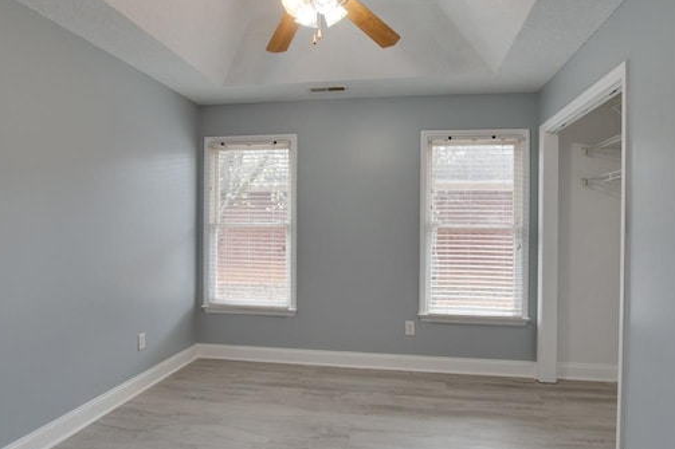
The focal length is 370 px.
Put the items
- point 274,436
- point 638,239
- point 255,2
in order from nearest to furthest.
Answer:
point 638,239
point 274,436
point 255,2

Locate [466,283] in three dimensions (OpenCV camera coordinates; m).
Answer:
(1.15, 0.53, 3.27)

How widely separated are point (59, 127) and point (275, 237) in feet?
5.94

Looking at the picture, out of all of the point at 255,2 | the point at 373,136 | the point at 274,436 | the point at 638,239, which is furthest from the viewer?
the point at 373,136

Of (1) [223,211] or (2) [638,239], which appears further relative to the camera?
(1) [223,211]

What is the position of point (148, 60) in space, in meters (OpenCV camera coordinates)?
(-1.35, -1.17, 2.75)

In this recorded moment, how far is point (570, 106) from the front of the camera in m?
2.44

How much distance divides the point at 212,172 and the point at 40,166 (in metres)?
1.59

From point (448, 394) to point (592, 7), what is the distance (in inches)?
105

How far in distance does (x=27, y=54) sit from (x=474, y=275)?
342cm

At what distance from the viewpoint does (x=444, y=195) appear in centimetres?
331

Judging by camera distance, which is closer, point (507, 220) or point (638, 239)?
point (638, 239)

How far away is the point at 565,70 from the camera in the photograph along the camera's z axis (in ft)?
8.50

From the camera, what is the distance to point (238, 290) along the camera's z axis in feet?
12.0

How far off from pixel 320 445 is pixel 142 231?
205 centimetres

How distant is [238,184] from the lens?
12.0 ft

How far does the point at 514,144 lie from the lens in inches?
127

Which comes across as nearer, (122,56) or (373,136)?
(122,56)

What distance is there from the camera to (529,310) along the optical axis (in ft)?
10.4

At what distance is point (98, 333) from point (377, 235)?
7.34ft

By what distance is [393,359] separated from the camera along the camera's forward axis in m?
3.35

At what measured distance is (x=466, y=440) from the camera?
2232 millimetres

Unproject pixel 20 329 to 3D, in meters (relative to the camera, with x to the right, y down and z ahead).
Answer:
(-1.71, 0.57, 2.08)
